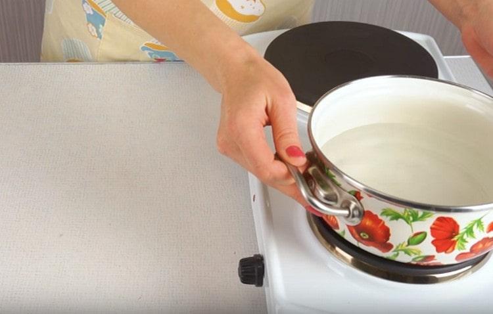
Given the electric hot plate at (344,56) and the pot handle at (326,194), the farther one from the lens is the electric hot plate.
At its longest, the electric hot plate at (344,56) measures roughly 181 millimeters.
